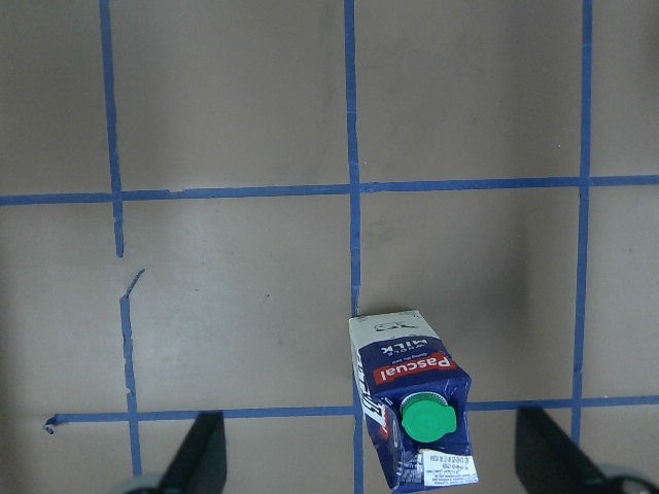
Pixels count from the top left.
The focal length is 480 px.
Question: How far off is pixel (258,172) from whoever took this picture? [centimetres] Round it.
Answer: 49

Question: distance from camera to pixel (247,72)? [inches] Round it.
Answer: 19

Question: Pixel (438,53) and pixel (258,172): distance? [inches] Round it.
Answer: 8

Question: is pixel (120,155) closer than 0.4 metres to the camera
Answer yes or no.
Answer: no

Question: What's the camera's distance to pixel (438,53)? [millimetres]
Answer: 476

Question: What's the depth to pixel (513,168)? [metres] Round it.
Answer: 0.49

